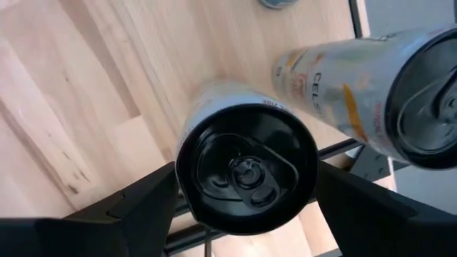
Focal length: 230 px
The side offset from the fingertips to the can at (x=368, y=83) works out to 1.9 in right.
